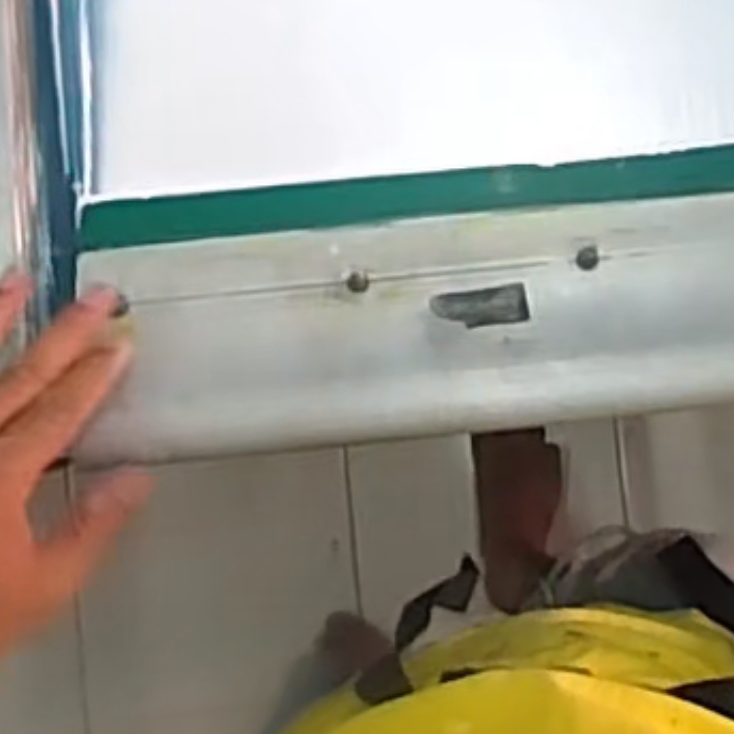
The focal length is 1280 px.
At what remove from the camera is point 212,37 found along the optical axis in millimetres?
602

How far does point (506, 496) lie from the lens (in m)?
1.324

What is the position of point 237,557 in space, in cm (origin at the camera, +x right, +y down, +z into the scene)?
(-13.2, 19.7, 135.9)

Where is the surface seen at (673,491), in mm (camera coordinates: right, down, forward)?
(322, 130, 1330)

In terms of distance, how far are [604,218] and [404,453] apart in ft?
2.671

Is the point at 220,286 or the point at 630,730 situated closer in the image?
the point at 630,730

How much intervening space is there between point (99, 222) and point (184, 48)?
0.092m

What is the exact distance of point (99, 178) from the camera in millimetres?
598

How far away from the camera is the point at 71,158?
595 mm

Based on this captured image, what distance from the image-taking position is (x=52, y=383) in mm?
516

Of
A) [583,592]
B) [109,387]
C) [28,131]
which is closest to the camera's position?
[109,387]

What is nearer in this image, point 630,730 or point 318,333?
point 630,730

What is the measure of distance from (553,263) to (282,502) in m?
0.836

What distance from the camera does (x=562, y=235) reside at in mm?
563

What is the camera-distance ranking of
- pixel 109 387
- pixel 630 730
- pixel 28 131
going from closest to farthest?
1. pixel 630 730
2. pixel 109 387
3. pixel 28 131

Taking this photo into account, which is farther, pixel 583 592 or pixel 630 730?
pixel 583 592

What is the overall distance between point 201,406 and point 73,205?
0.122 metres

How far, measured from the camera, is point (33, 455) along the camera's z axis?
497 millimetres

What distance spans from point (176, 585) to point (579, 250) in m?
0.895

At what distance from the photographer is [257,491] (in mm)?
1356

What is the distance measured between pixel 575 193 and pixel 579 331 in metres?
0.068

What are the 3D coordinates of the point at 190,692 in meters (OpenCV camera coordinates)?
(-0.179, 0.334, 1.356)

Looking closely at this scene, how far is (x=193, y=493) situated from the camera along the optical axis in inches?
53.41
